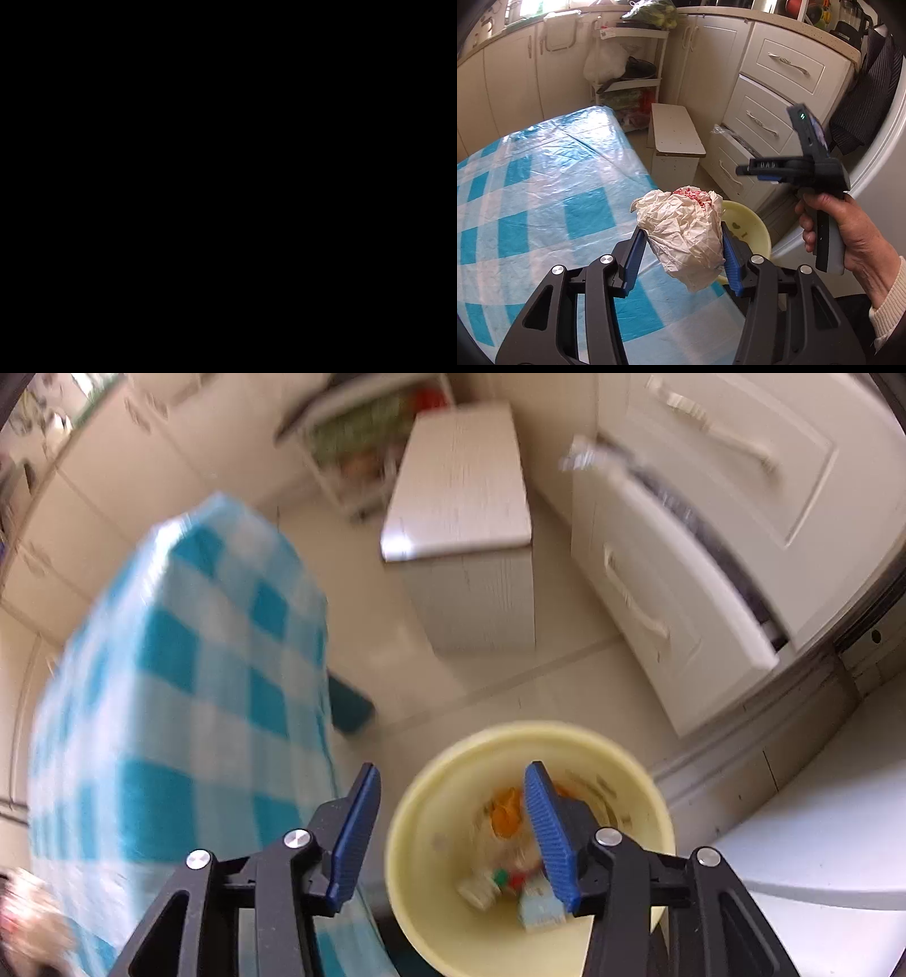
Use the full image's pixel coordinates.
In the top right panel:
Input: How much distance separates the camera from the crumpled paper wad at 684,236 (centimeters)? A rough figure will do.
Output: About 9 centimeters
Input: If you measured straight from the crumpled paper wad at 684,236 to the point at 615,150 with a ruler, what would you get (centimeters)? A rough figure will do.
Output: About 19 centimeters
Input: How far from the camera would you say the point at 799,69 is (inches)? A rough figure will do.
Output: About 12 inches
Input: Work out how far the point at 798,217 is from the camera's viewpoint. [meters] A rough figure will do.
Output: About 0.81 meters
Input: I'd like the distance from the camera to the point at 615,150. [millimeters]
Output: About 238 millimeters
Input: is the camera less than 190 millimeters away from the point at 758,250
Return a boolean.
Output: False
